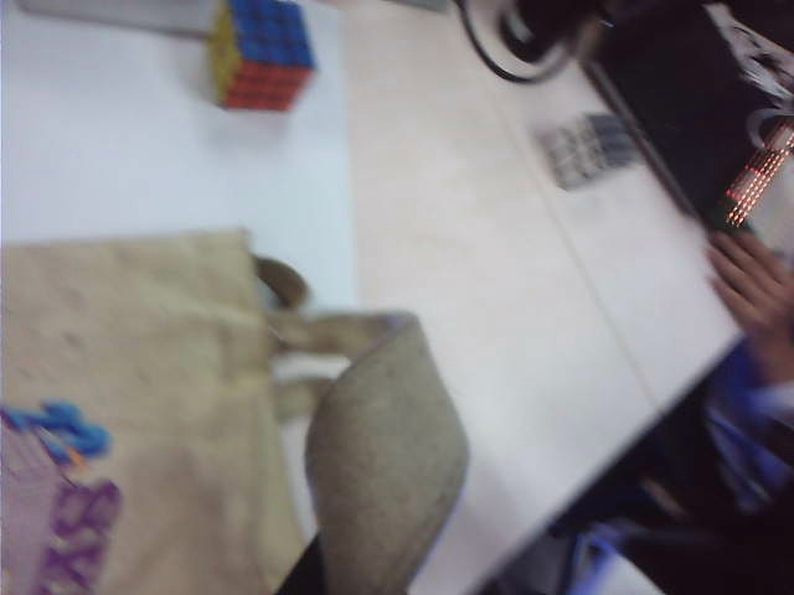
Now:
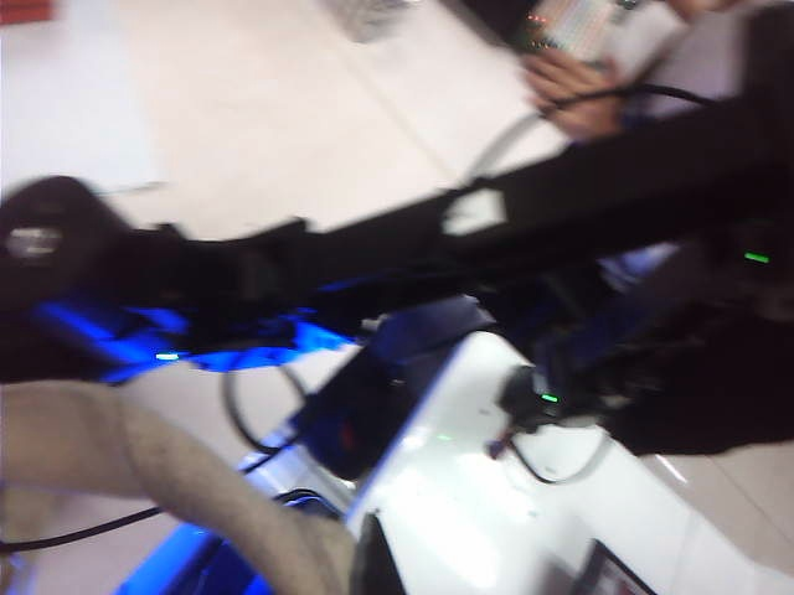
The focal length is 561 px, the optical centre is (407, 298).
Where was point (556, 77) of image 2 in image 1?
[745, 265]
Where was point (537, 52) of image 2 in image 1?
[729, 232]
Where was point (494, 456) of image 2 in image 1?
out of view
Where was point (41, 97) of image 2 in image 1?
[256, 197]
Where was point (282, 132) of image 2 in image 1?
[476, 277]
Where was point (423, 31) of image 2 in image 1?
[623, 186]
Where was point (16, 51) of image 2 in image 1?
[241, 137]
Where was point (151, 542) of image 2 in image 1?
out of view
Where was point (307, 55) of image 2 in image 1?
[513, 194]
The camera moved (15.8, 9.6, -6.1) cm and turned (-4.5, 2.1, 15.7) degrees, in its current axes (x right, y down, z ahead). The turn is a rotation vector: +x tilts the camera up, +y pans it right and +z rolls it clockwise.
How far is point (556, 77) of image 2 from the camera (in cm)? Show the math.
Same point in image 1: (745, 265)
Lens distortion: small
Corrected for the turn = (745, 265) rotated by (4.5, -2.1, -15.7) degrees = (695, 135)
Parallax in x = 695 - 556 = 139 px
Pixels from centre = 695 - 407 = 288 px
Depth = (focal length * move right - pixels from centre * move ahead) / parallax = (561 * 15.8 - 288 * (-6.1)) / 139 = (8863.8 - (-1756.8)) / 139 = 10620.6 / 139 = 76.4 cm
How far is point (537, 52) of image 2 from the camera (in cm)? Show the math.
Same point in image 1: (729, 232)
Lens distortion: small
Corrected for the turn = (729, 232) rotated by (4.5, -2.1, -15.7) degrees = (672, 107)
Parallax in x = 672 - 537 = 135 px
Pixels from centre = 672 - 407 = 265 px
Depth = (focal length * move right - pixels from centre * move ahead) / parallax = (561 * 15.8 - 265 * (-6.1)) / 135 = (8863.8 - (-1616.5)) / 135 = 10480.3 / 135 = 77.6 cm
